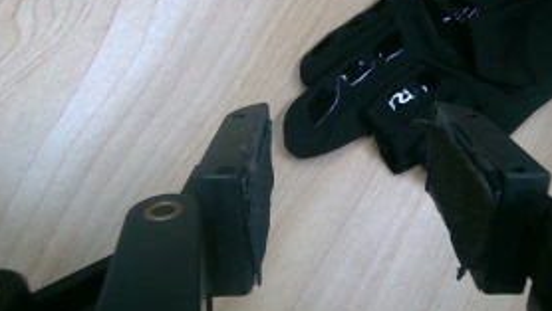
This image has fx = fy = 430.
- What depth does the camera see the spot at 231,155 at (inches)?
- 3.4 inches.
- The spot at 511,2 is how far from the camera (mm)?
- 217 millimetres.
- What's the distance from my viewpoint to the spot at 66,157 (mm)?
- 187 millimetres.
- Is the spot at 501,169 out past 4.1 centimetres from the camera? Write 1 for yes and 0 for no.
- 1
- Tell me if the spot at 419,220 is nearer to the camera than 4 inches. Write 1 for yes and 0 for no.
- 0
